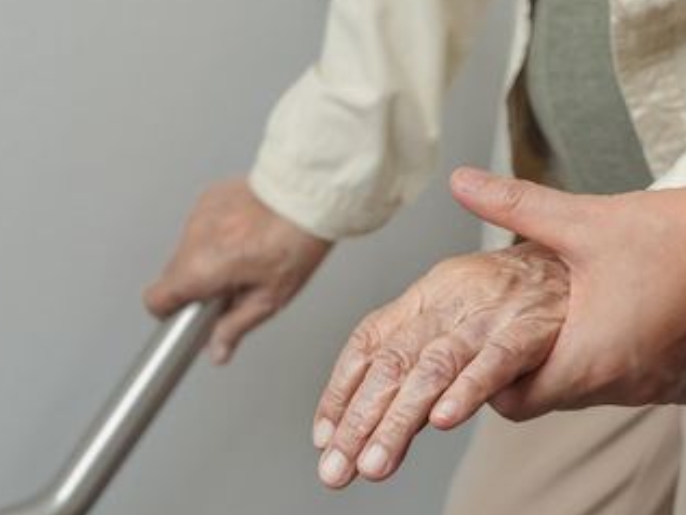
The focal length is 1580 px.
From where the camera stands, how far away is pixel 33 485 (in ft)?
3.70

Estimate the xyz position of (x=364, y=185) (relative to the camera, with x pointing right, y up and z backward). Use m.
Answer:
(0.01, 0.04, -0.92)

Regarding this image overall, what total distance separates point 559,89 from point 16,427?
19.7 inches

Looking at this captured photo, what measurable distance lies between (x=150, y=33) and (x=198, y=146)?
10 cm

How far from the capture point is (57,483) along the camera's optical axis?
3.03 ft

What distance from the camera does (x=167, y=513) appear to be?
1243mm

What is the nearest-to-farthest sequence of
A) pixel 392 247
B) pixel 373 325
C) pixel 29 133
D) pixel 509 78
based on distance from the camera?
pixel 373 325 → pixel 509 78 → pixel 29 133 → pixel 392 247

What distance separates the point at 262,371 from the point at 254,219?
34 cm

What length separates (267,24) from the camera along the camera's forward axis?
113cm

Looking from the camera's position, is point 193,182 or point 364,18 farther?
point 193,182

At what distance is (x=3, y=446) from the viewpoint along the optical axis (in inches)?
43.6

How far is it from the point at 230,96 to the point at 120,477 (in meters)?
0.30

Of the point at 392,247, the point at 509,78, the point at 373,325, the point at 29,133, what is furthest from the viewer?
the point at 392,247

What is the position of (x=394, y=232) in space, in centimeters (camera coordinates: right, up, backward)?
(4, 2, -130)

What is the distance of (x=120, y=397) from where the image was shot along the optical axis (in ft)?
3.10

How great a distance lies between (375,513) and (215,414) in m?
0.26

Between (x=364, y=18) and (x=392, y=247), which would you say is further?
(x=392, y=247)

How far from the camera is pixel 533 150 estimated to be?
2.90 feet

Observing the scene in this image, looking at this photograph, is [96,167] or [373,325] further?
[96,167]

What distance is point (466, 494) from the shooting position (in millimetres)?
984

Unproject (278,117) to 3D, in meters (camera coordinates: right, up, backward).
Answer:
(-0.04, 0.08, -0.93)

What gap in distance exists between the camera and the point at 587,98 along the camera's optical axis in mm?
790

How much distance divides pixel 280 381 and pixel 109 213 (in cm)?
25
